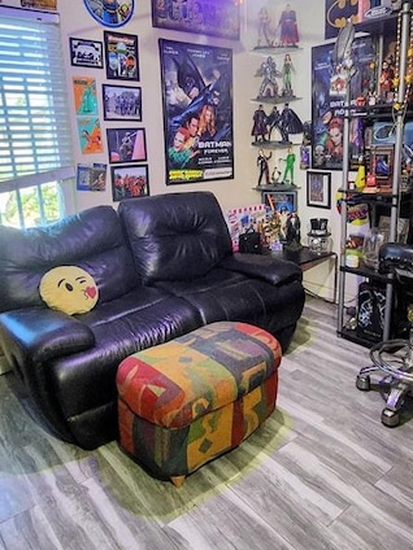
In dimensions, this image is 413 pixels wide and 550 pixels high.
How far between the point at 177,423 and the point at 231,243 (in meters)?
1.89

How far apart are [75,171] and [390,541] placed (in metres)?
2.63

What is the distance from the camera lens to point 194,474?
1.93 m

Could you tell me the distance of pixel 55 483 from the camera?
1.95 metres

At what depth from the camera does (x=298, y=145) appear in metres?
3.52

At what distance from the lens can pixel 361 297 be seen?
288 centimetres

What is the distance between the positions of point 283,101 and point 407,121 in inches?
46.6

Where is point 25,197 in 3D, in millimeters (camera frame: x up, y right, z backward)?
(513, -1143, -2812)

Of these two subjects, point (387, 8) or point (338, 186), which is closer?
point (387, 8)

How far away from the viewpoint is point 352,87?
2615 millimetres

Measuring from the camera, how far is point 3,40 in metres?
2.51

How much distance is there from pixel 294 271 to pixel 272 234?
0.91 metres

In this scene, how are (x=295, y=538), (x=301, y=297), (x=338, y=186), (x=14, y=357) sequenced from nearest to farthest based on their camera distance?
(x=295, y=538)
(x=14, y=357)
(x=301, y=297)
(x=338, y=186)

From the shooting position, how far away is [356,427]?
6.98ft

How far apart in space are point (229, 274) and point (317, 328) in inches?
32.4

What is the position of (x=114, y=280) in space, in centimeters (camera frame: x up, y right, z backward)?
(-2, -55, -272)

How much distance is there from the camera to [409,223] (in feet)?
8.28

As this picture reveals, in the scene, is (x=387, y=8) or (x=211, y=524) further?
(x=387, y=8)

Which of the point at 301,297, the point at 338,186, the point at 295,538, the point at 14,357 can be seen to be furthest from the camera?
the point at 338,186

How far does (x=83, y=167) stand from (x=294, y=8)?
7.00 ft

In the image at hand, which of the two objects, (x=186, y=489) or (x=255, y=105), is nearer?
(x=186, y=489)

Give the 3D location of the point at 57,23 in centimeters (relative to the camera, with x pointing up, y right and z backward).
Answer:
(156, -90, -262)
